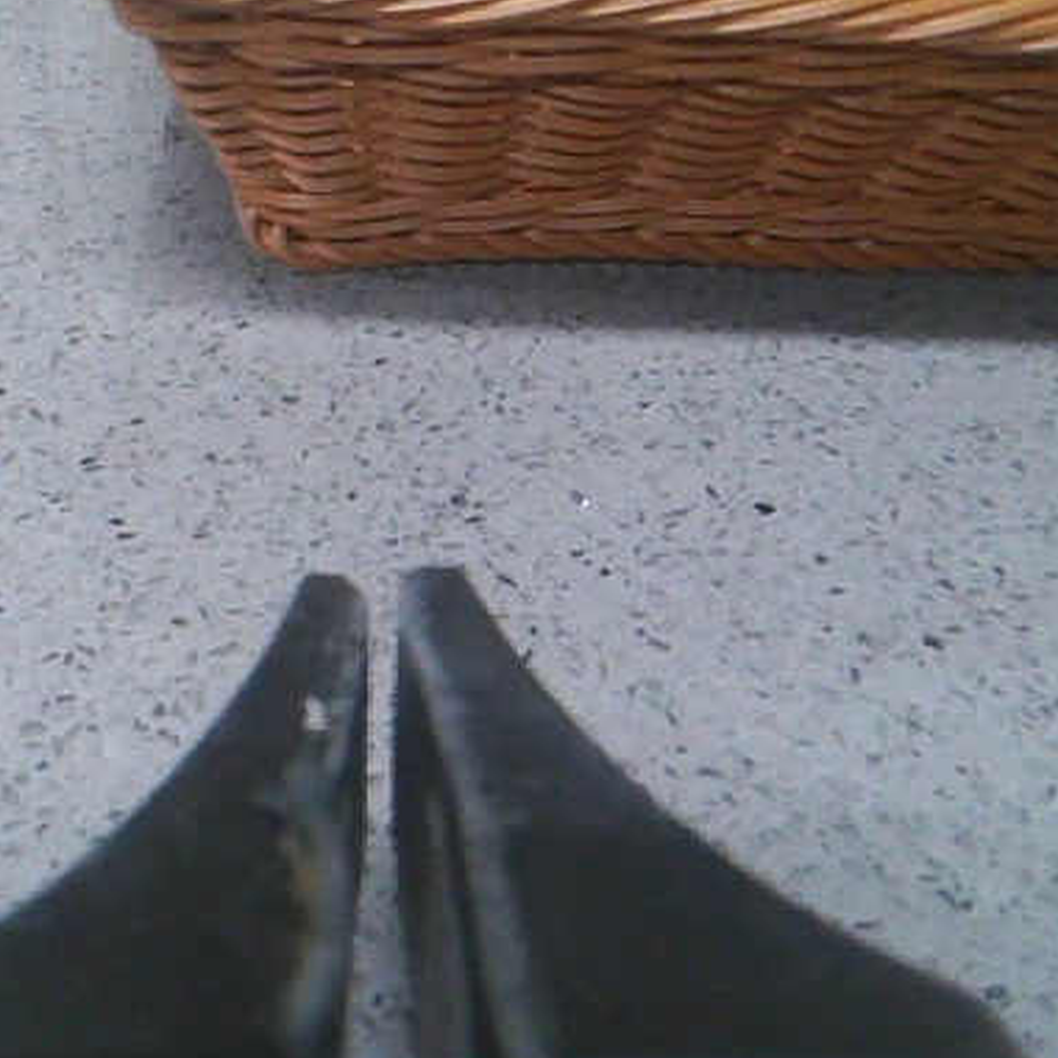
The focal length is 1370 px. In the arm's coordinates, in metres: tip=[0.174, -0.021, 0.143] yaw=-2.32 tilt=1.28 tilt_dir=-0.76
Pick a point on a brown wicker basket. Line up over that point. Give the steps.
Brown wicker basket: pixel (686, 96)
Where the gripper would land: (333, 995)
Offset right in the picture ≈ 0.043 m
Offset up in the picture ≈ 0.106 m
Picture right, in the arm's axes = (cos(yaw), sin(yaw)) = (cos(-2.32), sin(-2.32)) = (-0.681, -0.732)
Picture up, in the arm's axes = (-sin(yaw), cos(yaw)) = (0.732, -0.681)
Move = offset right × picture right + offset up × picture up = 0.043 × (-0.681, -0.732) + 0.106 × (0.732, -0.681) = (0.048, -0.104) m
New position = tip + move = (0.174, -0.021) + (0.048, -0.104) = (0.222, -0.125) m
Distance to move = √(0.048² + (-0.104)²) = 0.115 m
Lined up to begin with (within 0.02 m)? 0.115 ≥ 0.02, so no
